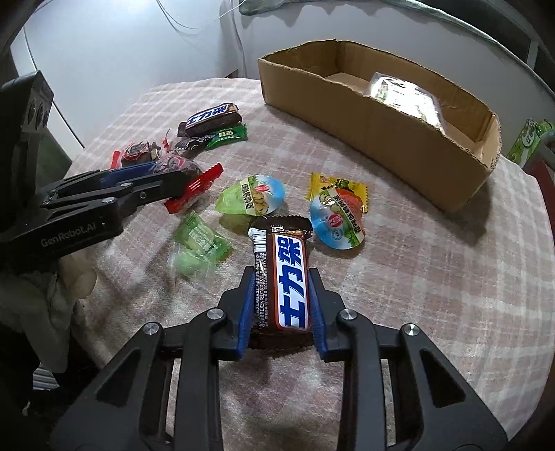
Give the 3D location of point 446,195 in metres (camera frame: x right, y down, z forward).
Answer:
(0.132, -0.019, 0.130)

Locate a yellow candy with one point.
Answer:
(338, 183)

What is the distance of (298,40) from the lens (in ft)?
1.658

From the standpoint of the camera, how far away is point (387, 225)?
145 mm

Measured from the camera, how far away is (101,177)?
0.131 meters

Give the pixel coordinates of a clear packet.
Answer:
[405, 93]

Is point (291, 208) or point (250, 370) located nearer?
point (250, 370)

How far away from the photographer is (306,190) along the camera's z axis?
0.168 m

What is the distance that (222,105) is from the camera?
0.718 ft

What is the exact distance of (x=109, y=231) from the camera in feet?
0.263

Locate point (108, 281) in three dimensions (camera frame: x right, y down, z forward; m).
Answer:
(-0.149, 0.055, 0.137)

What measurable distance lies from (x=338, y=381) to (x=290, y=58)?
0.328 m

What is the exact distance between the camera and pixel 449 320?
99 millimetres

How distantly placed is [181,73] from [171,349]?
66.3cm

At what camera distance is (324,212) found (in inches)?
5.16

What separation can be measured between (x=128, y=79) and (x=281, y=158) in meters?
0.465

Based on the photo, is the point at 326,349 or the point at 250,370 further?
the point at 250,370

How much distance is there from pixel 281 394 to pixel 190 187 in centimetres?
15.6

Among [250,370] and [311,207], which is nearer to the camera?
[250,370]
